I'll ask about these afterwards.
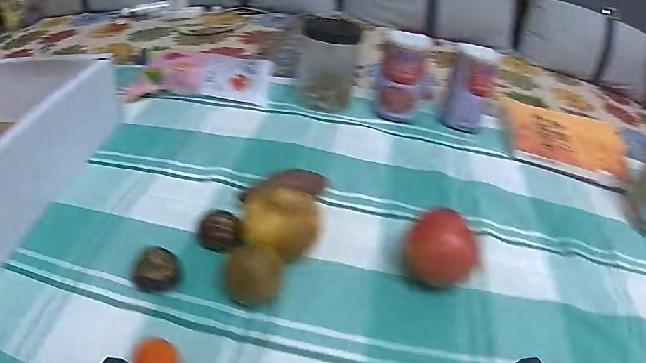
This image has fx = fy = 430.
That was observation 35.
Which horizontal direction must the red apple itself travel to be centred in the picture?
Left
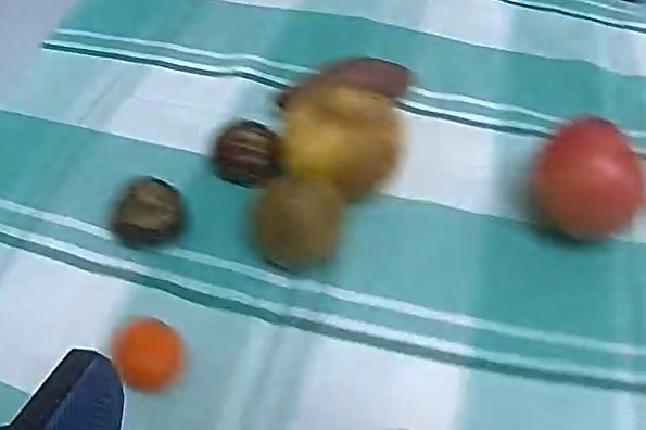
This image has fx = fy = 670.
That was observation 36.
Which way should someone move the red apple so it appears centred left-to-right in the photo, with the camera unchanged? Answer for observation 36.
Left
